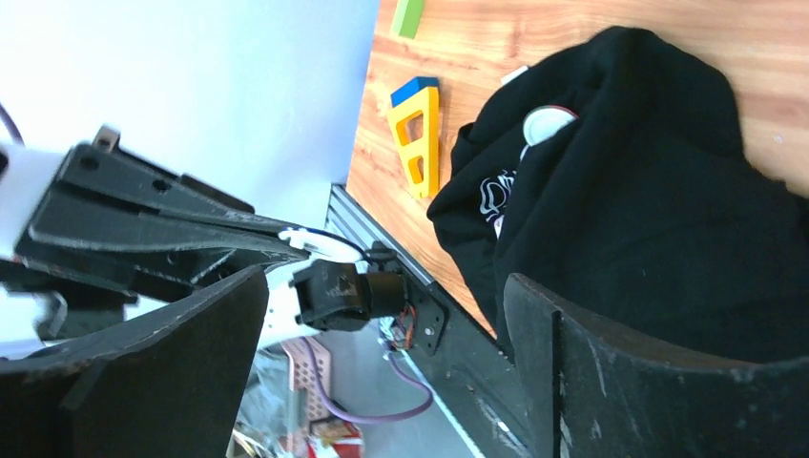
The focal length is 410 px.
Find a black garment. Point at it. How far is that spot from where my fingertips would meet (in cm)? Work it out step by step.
Where the fingertips would meet: pixel (384, 276), depth: about 14.9 cm
Black garment: pixel (653, 229), depth: about 22.9 cm
Forward = object depth - fingertip depth = 22.9 - 14.9 = 8.0 cm
Right of the fingertips: about 14.8 cm
Down from the fingertips: about -1.6 cm
Straight-line distance = sqrt(forward^2 + right^2 + down^2) = sqrt(8.0^2 + 14.8^2 + (-1.6)^2) = 16.9 cm
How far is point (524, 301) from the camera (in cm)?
12.0
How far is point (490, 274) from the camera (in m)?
0.37
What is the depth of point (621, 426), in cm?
6.7
